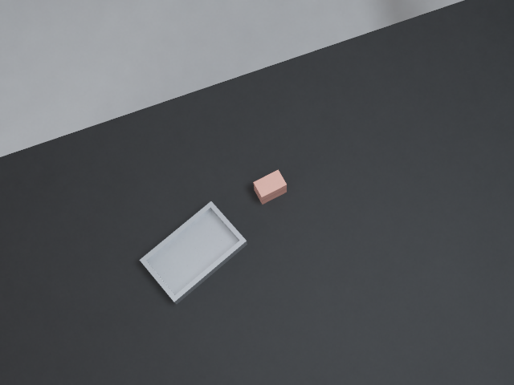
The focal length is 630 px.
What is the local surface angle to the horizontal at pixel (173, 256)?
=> About 0 degrees.
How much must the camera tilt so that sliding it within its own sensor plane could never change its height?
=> About 18 degrees.
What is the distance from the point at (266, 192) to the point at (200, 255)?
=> About 11.4 centimeters.
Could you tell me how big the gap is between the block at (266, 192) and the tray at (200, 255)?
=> About 4.9 centimeters.
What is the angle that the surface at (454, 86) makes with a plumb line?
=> About 90 degrees.
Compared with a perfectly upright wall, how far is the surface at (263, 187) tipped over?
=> About 90 degrees.
